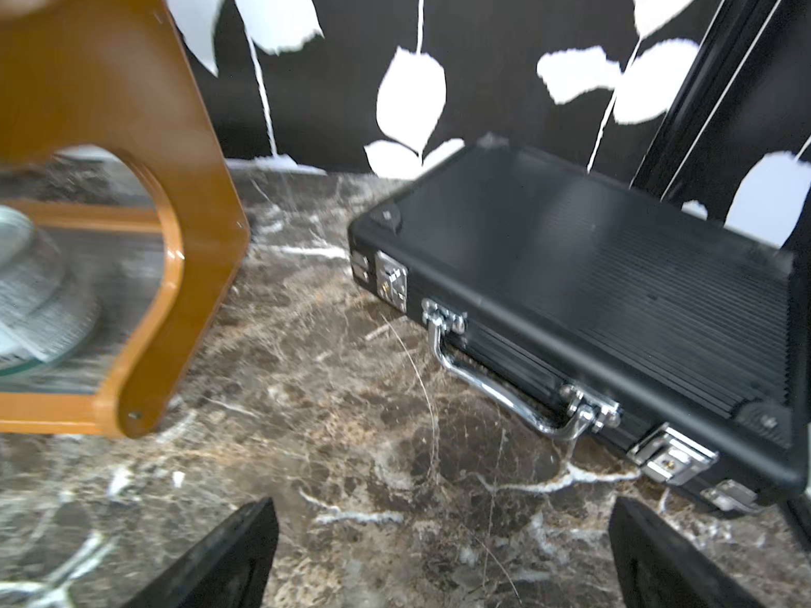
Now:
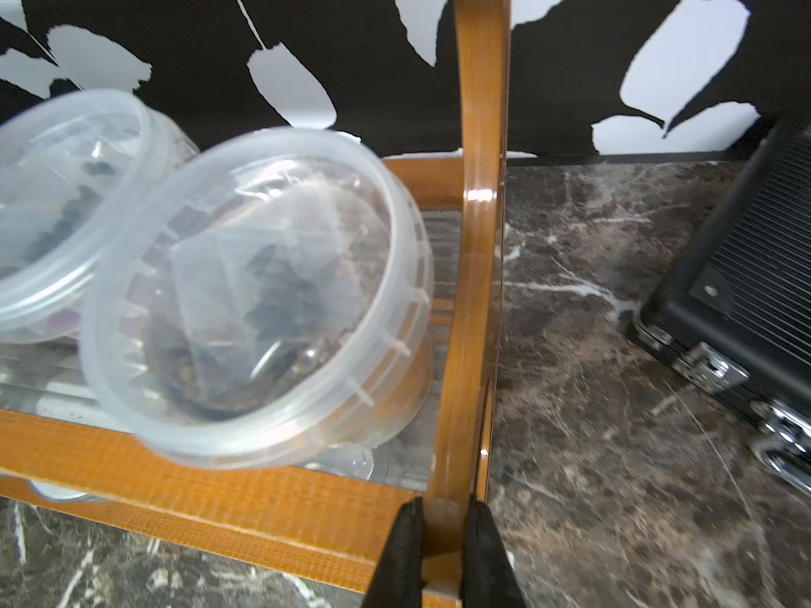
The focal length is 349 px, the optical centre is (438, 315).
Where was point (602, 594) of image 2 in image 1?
[273, 496]
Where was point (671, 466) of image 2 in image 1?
[371, 377]
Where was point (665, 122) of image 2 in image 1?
[419, 153]
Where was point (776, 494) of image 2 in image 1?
[453, 391]
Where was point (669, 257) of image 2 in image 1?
hidden
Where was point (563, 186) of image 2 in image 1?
[334, 185]
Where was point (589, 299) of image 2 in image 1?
[334, 260]
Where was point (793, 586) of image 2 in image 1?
[454, 460]
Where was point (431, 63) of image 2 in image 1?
[213, 72]
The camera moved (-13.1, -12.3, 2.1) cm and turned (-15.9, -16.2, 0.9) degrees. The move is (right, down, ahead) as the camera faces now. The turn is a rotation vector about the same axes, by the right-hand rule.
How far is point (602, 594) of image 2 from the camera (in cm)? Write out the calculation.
In image 1: (273, 496)
Lens distortion: small, but non-square pixels can throw off triangulation
Estimated depth ≈ 21.2 cm
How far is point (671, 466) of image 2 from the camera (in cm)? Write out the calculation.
In image 1: (371, 377)
Lens distortion: small, but non-square pixels can throw off triangulation
Estimated depth ≈ 23.2 cm
